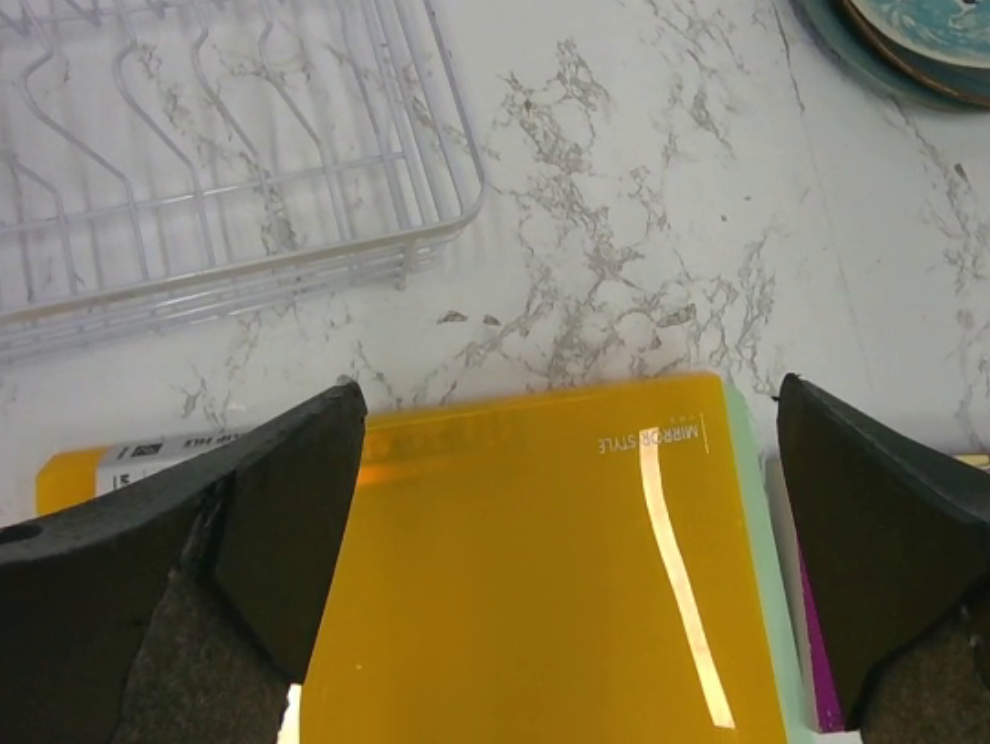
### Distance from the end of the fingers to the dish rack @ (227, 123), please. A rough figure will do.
32 cm.

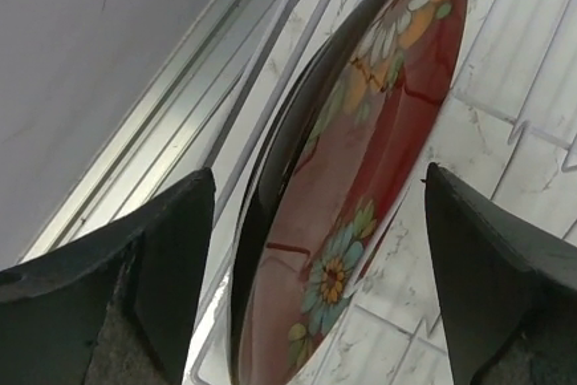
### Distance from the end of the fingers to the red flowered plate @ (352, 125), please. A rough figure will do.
3 cm.

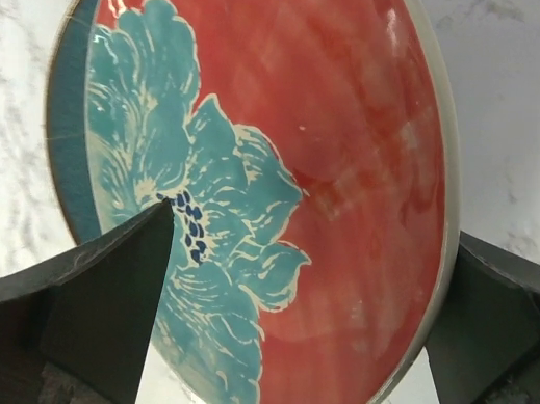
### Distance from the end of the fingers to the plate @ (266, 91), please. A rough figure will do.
5 cm.

